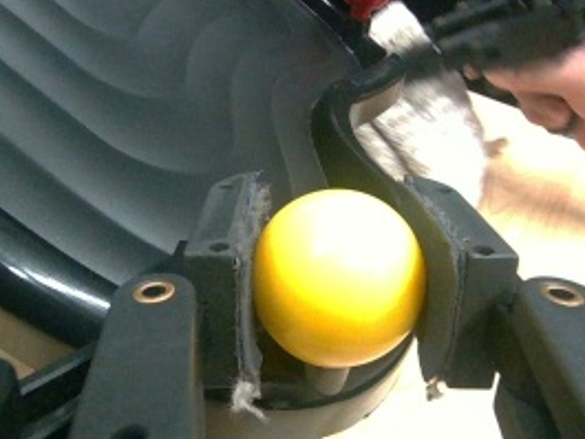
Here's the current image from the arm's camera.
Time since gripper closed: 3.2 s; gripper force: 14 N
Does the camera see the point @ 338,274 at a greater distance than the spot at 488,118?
No

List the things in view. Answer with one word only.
Ball, gripper, pan, hand

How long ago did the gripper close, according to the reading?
The gripper closed 3.2 s ago.

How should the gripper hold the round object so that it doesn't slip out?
Gently but firmly from both sides

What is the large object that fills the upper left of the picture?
A dark, ridged tray or pan

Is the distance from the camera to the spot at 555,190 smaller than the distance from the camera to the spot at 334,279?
No

